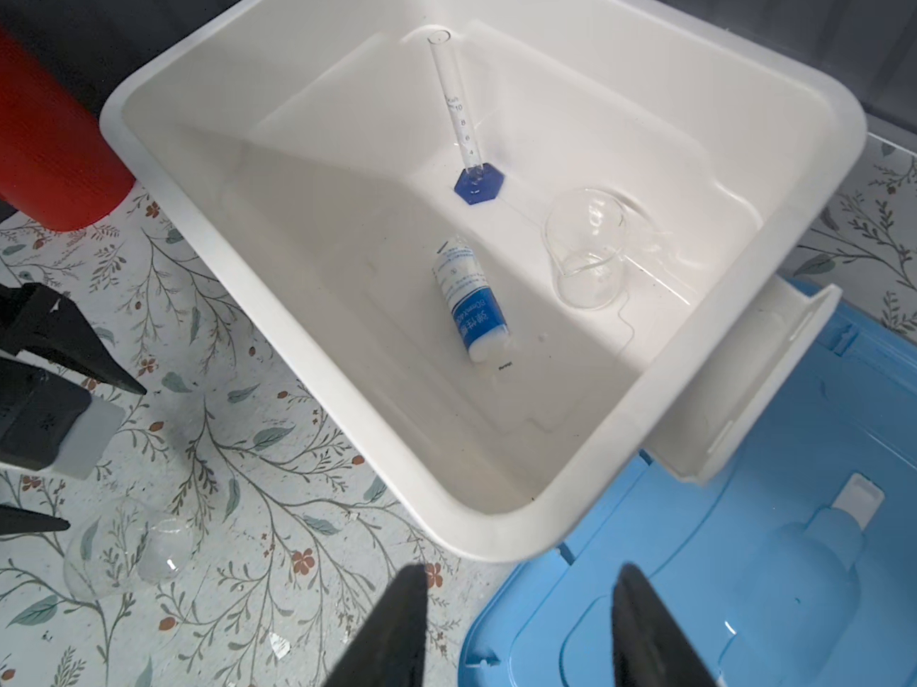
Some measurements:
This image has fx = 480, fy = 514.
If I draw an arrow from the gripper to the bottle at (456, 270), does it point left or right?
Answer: left
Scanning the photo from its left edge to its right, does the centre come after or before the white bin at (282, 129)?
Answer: after
